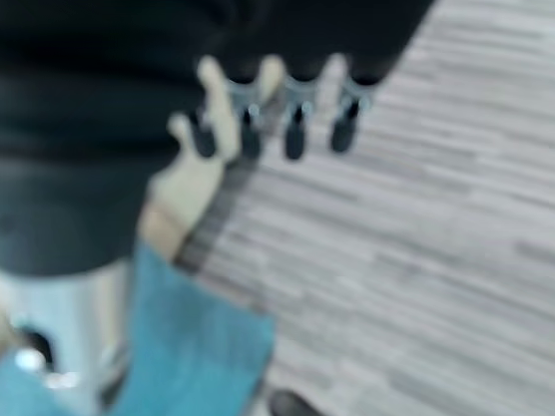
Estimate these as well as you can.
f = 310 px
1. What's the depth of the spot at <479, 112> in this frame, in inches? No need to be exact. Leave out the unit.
31
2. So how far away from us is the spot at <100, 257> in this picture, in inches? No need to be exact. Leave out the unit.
3
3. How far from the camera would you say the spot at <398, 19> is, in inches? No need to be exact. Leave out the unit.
3
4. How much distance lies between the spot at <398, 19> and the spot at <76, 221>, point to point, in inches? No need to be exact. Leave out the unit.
3
